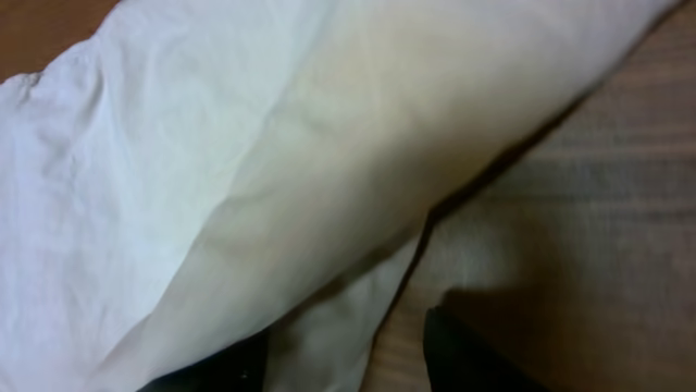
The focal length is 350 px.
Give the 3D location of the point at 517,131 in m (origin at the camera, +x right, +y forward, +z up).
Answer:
(0.054, 0.110, 0.020)

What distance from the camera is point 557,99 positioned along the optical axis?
0.107 meters

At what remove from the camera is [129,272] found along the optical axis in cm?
17.3

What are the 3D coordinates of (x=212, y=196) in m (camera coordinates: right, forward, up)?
(-0.058, 0.154, -0.001)

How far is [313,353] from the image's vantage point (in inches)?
4.75

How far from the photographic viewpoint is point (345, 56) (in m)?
0.132

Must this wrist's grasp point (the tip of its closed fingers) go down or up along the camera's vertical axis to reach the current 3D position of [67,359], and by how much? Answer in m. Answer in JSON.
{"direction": "down", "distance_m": 0.050}

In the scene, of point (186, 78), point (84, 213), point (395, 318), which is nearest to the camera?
point (395, 318)

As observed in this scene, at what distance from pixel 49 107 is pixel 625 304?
0.297 meters

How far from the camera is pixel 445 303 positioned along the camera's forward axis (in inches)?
4.48

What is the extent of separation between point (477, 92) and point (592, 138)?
0.035 metres

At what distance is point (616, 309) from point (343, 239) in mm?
80

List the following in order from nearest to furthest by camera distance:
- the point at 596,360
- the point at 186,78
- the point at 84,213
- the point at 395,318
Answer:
the point at 596,360 < the point at 395,318 < the point at 186,78 < the point at 84,213

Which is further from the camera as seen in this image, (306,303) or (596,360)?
(306,303)

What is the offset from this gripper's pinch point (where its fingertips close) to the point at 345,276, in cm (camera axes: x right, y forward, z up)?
(0.0, 2.9, 0.6)

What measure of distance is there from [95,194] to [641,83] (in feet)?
0.798

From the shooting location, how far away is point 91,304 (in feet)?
0.589

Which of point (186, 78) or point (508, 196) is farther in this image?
point (186, 78)

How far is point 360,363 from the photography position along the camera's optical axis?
0.121 m

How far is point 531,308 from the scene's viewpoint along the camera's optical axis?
0.104 meters

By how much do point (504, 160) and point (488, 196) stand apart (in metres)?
0.012

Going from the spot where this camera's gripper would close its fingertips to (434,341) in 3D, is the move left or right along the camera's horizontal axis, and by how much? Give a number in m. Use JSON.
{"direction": "right", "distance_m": 0.022}

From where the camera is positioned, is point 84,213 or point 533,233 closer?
point 533,233

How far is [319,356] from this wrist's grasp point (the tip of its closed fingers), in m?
0.034

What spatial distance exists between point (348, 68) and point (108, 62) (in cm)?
15.2

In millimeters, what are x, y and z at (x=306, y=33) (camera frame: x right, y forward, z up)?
(-16, 144, 66)

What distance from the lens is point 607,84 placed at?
0.102 metres
